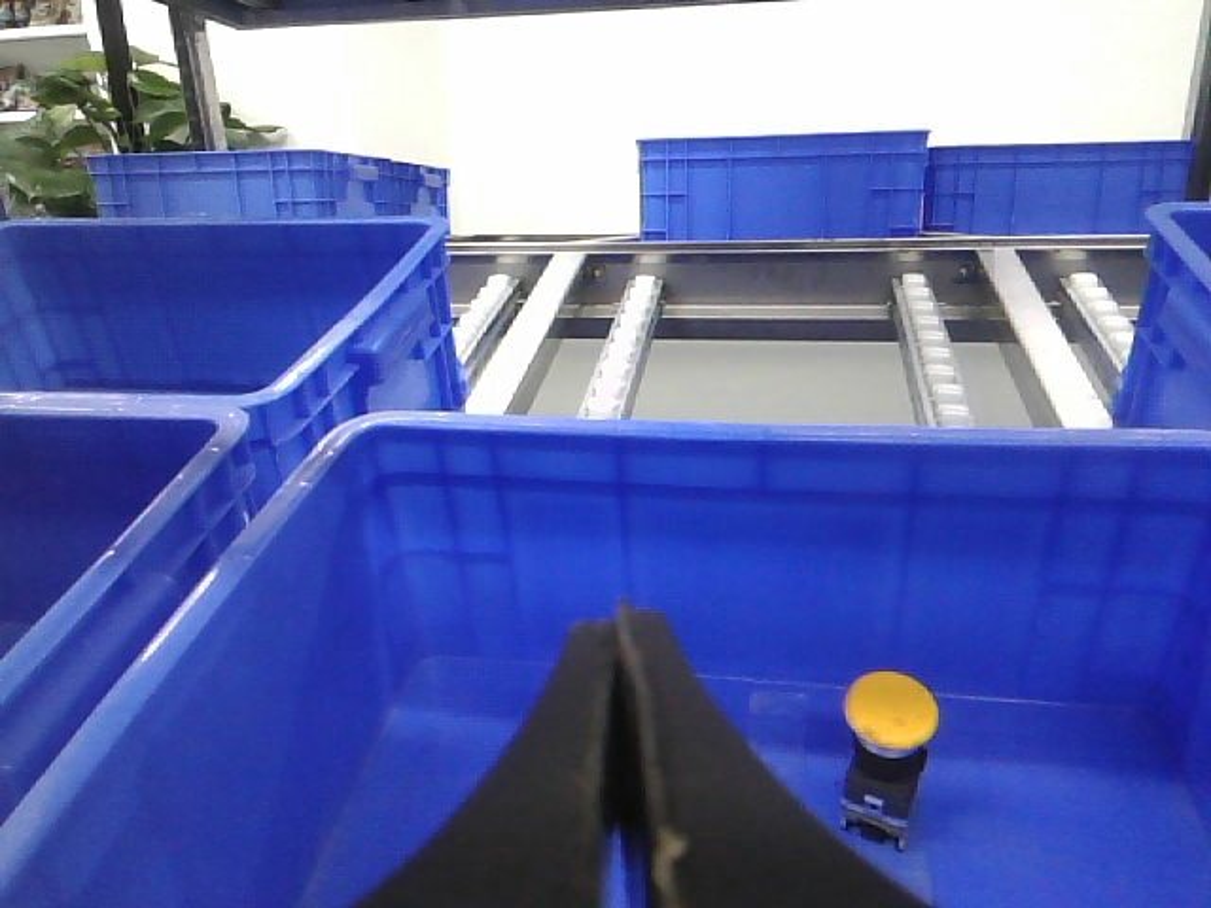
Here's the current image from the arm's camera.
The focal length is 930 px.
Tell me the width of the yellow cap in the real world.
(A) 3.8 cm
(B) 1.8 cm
A
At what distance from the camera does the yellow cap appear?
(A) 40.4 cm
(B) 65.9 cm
A
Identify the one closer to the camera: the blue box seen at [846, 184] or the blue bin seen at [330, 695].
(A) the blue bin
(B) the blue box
A
